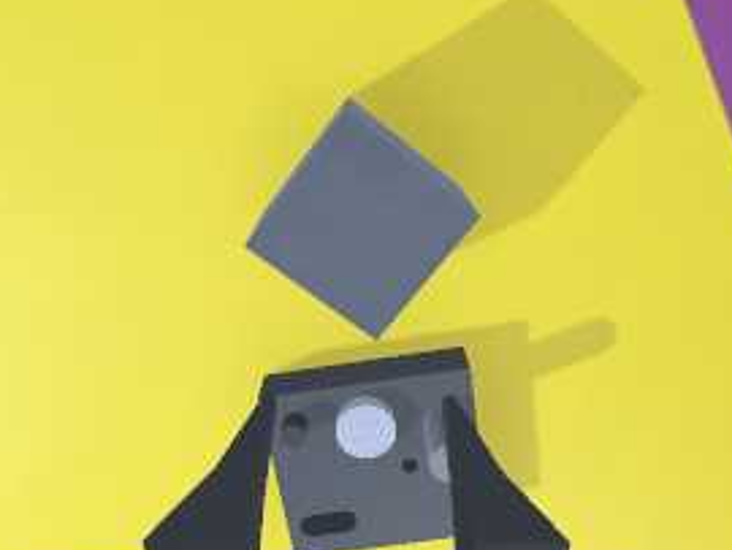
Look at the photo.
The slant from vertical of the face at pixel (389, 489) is 90°.
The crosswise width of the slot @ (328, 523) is 1.3 centimetres.
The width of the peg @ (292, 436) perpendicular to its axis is 1.2 centimetres.
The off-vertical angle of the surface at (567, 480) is 90°.
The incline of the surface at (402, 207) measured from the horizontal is 0°.
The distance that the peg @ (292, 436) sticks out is 1.2 centimetres.
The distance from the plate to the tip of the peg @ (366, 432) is 0.9 centimetres.
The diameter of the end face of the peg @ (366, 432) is 2.8 centimetres.
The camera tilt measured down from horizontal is 73°.
